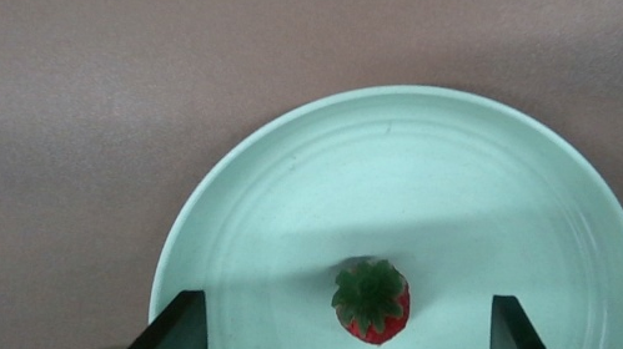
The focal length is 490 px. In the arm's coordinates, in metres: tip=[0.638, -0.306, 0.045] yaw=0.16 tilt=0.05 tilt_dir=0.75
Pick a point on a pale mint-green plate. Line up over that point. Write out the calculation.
Pale mint-green plate: at (441, 182)
Going straight down, the gripper lands at: (350, 295)
Gap right in the image ≈ 0.039 m
Gap up in the image ≈ 0.040 m
Image right, in the arm's axes = (cos(yaw), sin(yaw)) = (cos(0.16), sin(0.16)) = (0.987, 0.159)
Image up, in the arm's axes = (-sin(yaw), cos(yaw)) = (-0.159, 0.987)
Move = gap right × image right + gap up × image up = 0.039 × (0.987, 0.159) + 0.040 × (-0.159, 0.987) = (0.032, 0.046) m
Goal = tip + move = (0.638, -0.306) + (0.032, 0.046) = (0.670, -0.260) m
Distance to move = √(0.032² + 0.046²) = 0.056 m
Lined up before moving (within 0.02 m)? 0.056 ≥ 0.02, so no
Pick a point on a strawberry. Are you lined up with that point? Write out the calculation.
Strawberry: at (371, 298)
Going straight down, the gripper lands at: (350, 295)
Gap right in the image ≈ 0.008 m
Gap up in the image ≈ -0.001 m
Image right, in the arm's axes = (cos(yaw), sin(yaw)) = (cos(0.16), sin(0.16)) = (0.987, 0.159)
Image up, in the arm's axes = (-sin(yaw), cos(yaw)) = (-0.159, 0.987)
Move = gap right × image right + gap up × image up = 0.008 × (0.987, 0.159) + (-0.001) × (-0.159, 0.987) = (0.008, 0.000) m
Goal = tip + move = (0.638, -0.306) + (0.008, 0.000) = (0.646, -0.306) m
Distance to move = √(0.008² + 0.000²) = 0.008 m
Lined up (within 0.02 m)? 0.008 < 0.02, so yes
